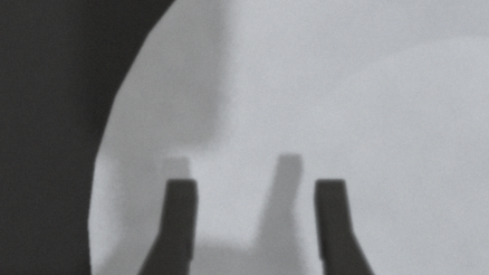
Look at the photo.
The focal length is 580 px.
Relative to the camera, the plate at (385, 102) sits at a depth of 15.1 cm.
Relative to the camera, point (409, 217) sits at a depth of 15.8 cm.
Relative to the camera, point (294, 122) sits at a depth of 15.5 cm.
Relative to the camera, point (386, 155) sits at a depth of 15.5 cm.
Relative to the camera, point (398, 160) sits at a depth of 15.4 cm.
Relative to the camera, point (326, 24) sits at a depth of 14.1 cm.
